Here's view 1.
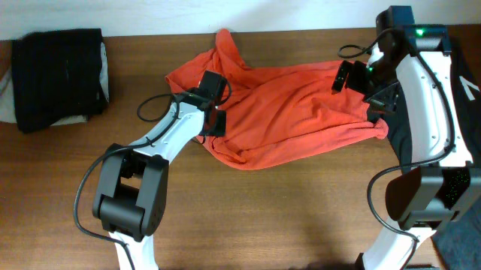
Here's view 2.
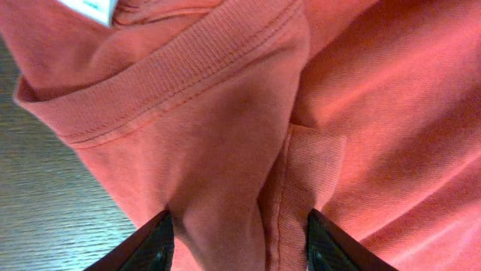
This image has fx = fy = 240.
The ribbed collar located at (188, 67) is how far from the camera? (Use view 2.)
approximately 3.5 in
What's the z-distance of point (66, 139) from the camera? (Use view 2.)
approximately 3.9 in
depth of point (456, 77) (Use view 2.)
approximately 4.0 in
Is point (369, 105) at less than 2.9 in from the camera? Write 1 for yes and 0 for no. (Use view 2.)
0
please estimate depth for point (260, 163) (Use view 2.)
approximately 3.7 in
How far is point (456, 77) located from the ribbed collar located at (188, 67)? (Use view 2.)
approximately 4.4 in
